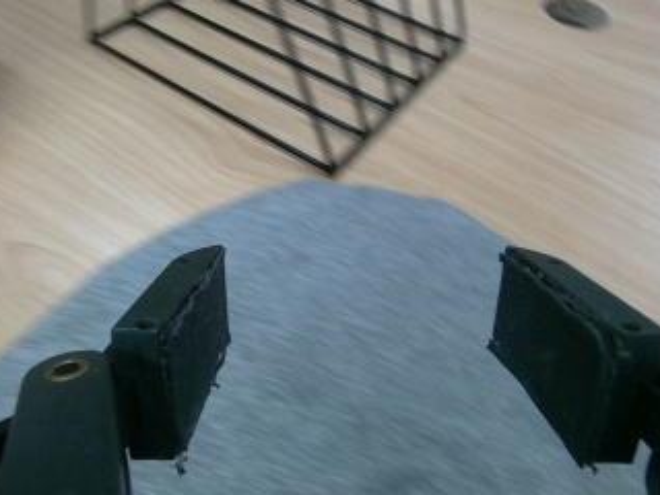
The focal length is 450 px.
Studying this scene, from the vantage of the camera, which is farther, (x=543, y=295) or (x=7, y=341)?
(x=7, y=341)

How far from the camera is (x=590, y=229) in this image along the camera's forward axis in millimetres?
225

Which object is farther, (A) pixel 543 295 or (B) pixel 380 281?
(B) pixel 380 281

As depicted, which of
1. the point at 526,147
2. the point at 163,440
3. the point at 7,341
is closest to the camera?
the point at 163,440

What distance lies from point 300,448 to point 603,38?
1.153 feet

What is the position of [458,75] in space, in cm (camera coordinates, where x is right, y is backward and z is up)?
(8.3, -29.0, 11.1)

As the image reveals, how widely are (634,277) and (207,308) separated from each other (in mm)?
206

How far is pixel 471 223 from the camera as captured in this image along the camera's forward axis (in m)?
0.208

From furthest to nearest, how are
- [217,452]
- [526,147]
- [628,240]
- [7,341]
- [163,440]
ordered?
[526,147] → [628,240] → [7,341] → [217,452] → [163,440]

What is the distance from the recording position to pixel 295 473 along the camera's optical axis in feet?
0.494

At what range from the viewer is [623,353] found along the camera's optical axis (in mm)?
66

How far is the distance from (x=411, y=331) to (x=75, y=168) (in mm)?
183

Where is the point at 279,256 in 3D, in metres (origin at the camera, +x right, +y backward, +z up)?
(-0.022, -0.192, -0.004)

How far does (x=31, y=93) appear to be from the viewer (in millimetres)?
254

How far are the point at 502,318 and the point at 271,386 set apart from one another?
0.308 ft

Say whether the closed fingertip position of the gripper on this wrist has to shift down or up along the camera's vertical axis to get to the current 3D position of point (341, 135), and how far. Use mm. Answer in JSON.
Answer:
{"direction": "up", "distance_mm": 69}

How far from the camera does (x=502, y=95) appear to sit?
11.02 inches

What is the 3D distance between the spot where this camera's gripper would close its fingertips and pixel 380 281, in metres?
0.080

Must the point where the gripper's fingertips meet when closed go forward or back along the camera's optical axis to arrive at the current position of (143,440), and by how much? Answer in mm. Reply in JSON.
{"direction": "back", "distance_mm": 42}

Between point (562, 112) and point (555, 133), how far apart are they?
21mm

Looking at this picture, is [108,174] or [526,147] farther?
[526,147]

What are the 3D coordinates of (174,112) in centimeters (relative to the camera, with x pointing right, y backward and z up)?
(-8.8, -25.3, 7.7)

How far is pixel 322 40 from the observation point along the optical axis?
0.299 meters

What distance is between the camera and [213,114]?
0.831ft

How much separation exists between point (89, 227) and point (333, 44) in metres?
0.194

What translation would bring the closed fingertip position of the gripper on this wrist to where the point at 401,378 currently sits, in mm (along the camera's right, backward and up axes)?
(20, -59, -43)

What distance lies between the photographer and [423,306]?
187 millimetres
